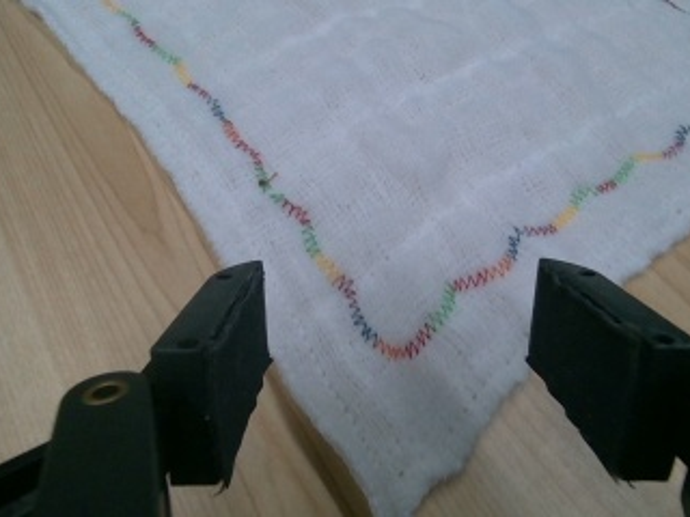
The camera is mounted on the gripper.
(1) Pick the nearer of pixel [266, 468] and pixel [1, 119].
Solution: pixel [266, 468]
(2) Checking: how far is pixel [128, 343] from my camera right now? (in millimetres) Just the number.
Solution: 130
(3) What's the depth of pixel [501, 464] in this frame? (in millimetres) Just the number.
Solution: 120
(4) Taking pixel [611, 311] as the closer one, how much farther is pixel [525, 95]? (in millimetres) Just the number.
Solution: 115
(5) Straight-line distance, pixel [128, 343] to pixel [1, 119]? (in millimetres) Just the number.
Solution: 102
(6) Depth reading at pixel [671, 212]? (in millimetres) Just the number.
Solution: 163
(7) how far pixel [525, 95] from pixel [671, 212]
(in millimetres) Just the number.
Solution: 71
